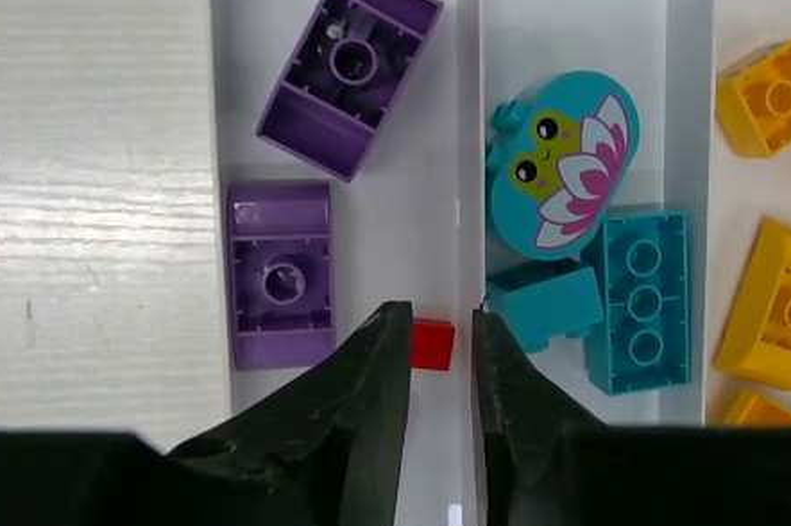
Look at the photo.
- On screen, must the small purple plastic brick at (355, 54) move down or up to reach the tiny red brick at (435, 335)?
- Down
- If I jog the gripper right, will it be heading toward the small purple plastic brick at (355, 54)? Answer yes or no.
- No
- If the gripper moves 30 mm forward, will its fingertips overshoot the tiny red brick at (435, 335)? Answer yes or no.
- No
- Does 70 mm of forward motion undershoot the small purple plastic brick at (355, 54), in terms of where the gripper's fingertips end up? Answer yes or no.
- Yes
